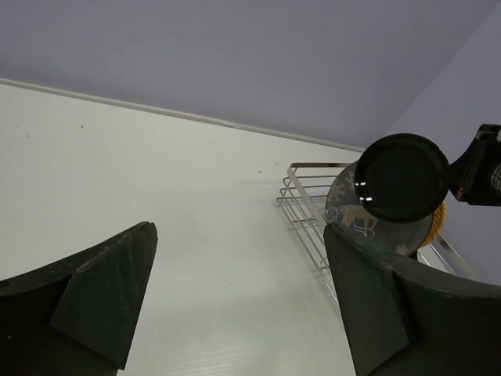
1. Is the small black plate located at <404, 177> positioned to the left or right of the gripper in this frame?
Right.
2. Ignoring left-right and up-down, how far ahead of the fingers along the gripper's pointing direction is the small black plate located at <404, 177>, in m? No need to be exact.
0.25 m.
